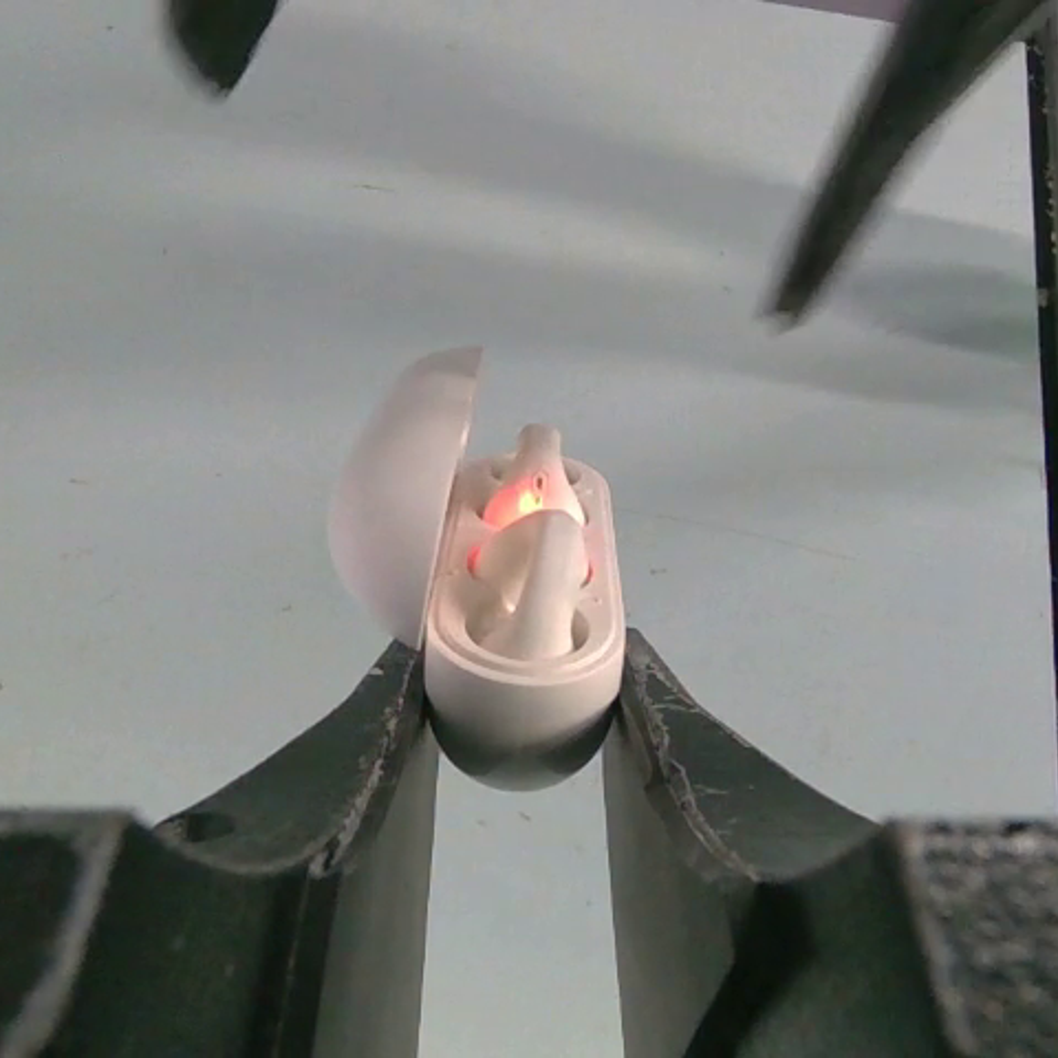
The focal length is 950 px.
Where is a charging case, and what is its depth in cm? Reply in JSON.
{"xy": [472, 541], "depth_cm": 12.7}
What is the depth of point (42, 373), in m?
0.489
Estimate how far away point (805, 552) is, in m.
0.451
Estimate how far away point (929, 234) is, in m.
0.557
